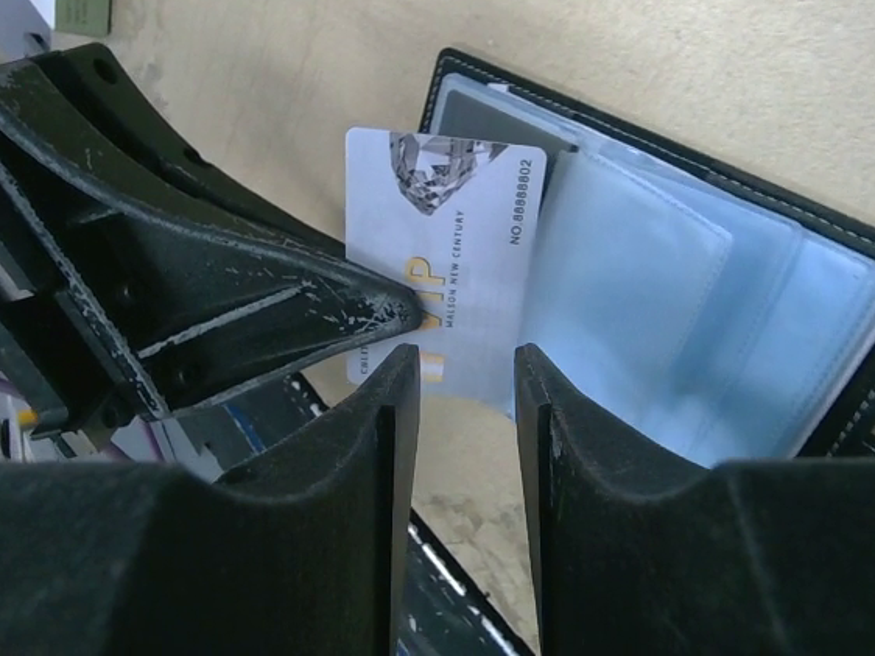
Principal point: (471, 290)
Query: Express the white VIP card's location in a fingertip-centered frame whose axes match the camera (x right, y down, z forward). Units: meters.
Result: (-0.007, -0.039, 0.021)
